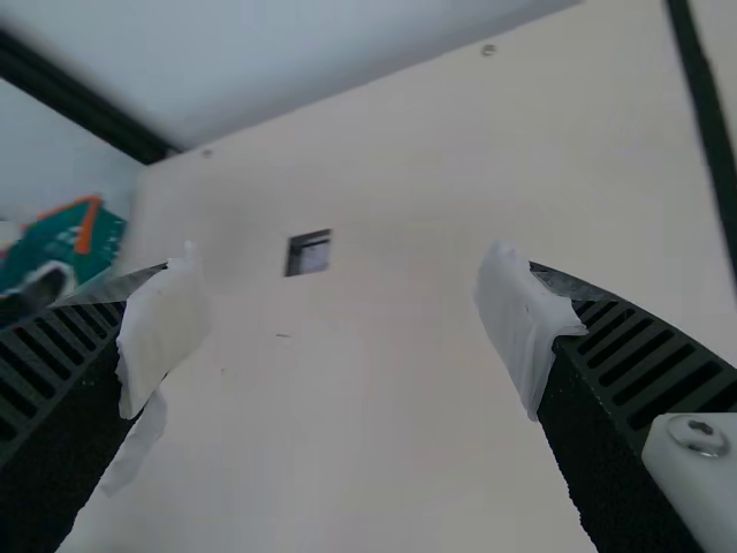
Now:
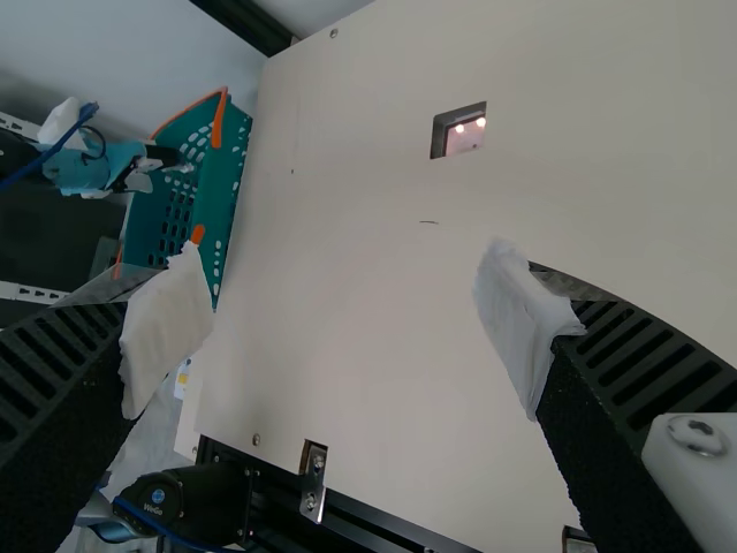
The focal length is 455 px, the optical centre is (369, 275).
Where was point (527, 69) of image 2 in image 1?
[364, 204]
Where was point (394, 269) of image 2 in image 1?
[252, 379]
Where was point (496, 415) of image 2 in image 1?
[340, 522]
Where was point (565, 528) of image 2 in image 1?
out of view
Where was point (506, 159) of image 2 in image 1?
[347, 280]
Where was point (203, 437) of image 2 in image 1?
out of view
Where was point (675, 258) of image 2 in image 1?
[474, 371]
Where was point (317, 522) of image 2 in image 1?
out of view
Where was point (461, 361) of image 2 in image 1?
[310, 469]
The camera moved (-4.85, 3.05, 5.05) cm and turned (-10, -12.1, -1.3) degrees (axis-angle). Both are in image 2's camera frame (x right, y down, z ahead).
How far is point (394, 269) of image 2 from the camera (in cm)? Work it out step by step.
Same point in image 1: (252, 379)
Lens distortion: small
Without the rotation = (252, 379) rotated by (10, 12.1, 1.3) degrees = (351, 294)
Parallax in x = 351 - 394 = -43 px
Pixels from centre = 351 - 369 = -18 px
Depth = (focal length × move right - pixels from centre × move ahead) / parallax = (455 × (-4.85) - (-18) × 5.05) / (-43) = (-2206.75 - (-90.9)) / (-43) = -2115.85 / (-43) = 49.2 cm
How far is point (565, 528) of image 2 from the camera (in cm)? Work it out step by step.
Same point in image 1: out of view, so can't triangulate
Estimated depth ≈ 32.4 cm
